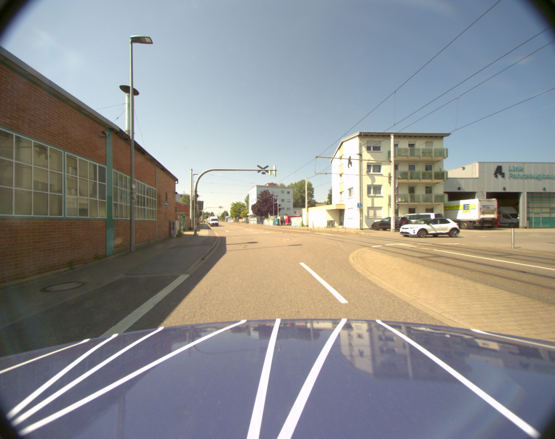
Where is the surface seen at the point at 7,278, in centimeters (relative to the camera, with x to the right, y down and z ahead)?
(-628, 131, 452)

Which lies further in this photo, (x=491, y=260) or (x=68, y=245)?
(x=491, y=260)

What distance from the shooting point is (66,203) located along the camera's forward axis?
619cm

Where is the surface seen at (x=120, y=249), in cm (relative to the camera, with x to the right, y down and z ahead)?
(-682, 121, 840)

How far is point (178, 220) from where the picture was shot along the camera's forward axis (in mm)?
18395

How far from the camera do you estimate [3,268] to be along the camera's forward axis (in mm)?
4414

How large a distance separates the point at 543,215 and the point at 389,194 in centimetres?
2136

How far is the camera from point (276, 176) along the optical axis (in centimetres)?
2075

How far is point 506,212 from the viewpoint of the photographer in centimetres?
2894

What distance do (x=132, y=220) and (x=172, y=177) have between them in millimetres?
8374

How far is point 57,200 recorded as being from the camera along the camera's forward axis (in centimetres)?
564

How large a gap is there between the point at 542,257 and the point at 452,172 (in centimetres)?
2679

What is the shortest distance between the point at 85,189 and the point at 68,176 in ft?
4.38

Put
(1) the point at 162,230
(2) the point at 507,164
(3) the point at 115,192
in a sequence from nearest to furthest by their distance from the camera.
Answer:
1. (3) the point at 115,192
2. (1) the point at 162,230
3. (2) the point at 507,164

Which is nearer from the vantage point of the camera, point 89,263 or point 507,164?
point 89,263

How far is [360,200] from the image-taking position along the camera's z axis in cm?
2391

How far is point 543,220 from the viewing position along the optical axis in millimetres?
25665

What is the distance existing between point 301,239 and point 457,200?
27.1m

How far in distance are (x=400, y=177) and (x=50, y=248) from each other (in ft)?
91.6

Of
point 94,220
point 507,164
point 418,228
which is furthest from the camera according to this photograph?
point 507,164

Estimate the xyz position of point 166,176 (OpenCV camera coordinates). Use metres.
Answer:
(-8.02, -3.25, 13.93)

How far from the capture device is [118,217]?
8.35 meters

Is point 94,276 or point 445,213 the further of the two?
point 445,213
